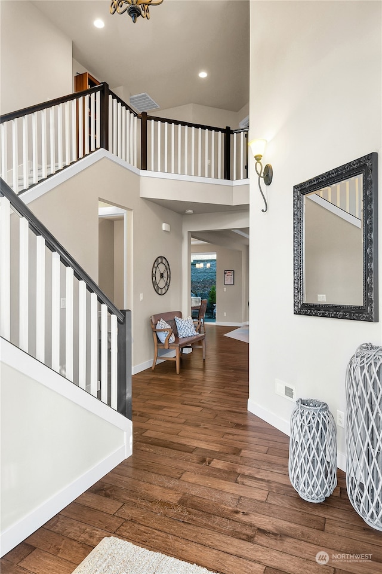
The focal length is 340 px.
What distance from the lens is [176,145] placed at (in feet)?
22.6

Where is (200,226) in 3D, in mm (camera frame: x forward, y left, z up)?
(6496, -190, 1156)

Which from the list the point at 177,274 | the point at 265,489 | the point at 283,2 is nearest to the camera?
the point at 265,489

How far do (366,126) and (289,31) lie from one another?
1.39 m

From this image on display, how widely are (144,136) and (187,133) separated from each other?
66 cm

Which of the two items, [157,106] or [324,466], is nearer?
[324,466]

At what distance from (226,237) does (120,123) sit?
463 cm

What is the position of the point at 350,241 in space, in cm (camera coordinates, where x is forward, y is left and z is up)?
(225, -106, 30)

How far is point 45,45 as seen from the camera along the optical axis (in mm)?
4629

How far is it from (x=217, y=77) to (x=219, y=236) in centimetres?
343

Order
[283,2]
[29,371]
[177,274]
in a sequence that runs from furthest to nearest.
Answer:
[177,274]
[283,2]
[29,371]

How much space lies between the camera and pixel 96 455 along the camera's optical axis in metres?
2.21

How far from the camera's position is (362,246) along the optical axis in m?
2.14

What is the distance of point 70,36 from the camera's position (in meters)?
5.02

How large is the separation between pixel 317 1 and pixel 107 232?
5.35 metres

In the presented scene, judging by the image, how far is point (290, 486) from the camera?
2168 millimetres

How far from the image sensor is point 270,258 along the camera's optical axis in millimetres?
3152

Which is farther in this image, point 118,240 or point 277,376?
point 118,240

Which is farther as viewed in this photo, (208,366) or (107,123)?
(208,366)

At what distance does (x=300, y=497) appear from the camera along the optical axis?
6.75 ft

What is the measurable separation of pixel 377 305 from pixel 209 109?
6639 mm

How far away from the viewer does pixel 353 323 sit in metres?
2.23

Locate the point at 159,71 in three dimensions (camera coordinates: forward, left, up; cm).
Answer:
(592, 56, 378)
